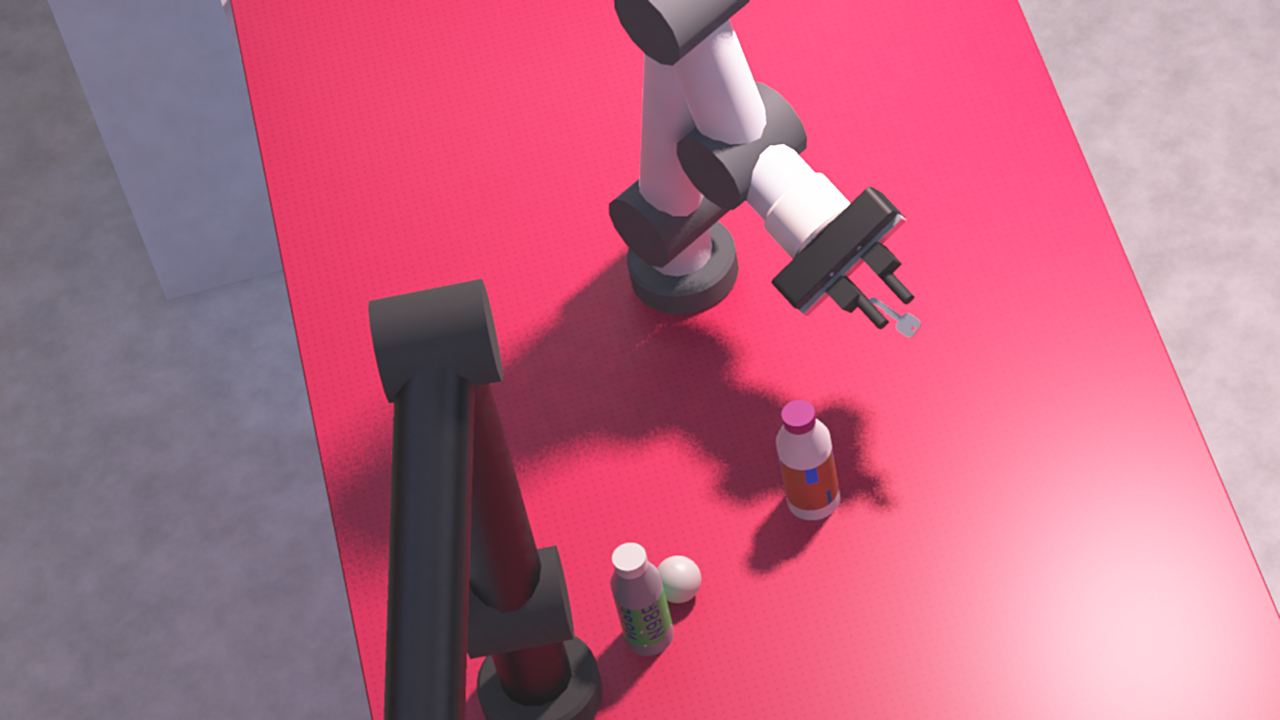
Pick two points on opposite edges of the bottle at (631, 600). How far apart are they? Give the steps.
Actual size ≈ 4.5 cm
Edge pixels: (615, 605), (663, 593)
Apparent size = sqrt((663 - 615)^2 + (605 - 593)^2) = 49 px
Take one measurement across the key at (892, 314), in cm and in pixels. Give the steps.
Actual size ≈ 5.2 cm
Edge pixels: (869, 299), (916, 330)
Apparent size = sqrt((916 - 869)^2 + (330 - 299)^2) = 56 px
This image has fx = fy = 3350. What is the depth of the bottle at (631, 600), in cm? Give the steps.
Depth = focal length * actual size / apparent size = 3350 * 4.5 / 49 = 307.7 cm
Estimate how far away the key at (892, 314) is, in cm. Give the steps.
Depth = focal length * actual size / apparent size = 3350 * 5.2 / 56 = 311.1 cm
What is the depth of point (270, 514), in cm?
420.7
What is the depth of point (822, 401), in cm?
319.3
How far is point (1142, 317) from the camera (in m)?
3.200
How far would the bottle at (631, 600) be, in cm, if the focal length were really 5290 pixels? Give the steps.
Depth = focal length * actual size / apparent size = 5290 * 4.5 / 49 = 485.8 cm
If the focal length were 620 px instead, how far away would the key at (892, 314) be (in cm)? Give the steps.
Depth = focal length * actual size / apparent size = 620 * 5.2 / 56 = 57.6 cm
